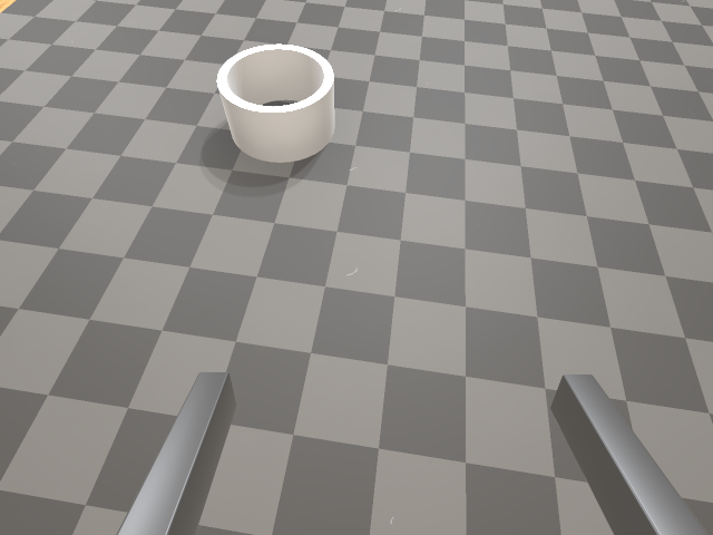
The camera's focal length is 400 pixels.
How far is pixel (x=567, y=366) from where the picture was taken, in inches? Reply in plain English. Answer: The camera is separated from pixel (x=567, y=366) by 9.6 inches.
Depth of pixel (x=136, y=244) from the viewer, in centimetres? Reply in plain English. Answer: The depth of pixel (x=136, y=244) is 28.2 centimetres.
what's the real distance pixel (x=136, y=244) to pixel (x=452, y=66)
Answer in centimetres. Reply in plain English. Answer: Pixel (x=452, y=66) lies at a distance from pixel (x=136, y=244) of about 34.7 centimetres.
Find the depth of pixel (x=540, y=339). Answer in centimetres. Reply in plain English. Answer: Seen from the camera, pixel (x=540, y=339) lies at a depth of 25.3 centimetres.
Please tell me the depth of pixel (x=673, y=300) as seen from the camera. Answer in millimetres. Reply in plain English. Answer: In camera coordinates, pixel (x=673, y=300) has a depth of 272 millimetres.
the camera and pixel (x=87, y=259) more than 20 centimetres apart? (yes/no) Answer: yes
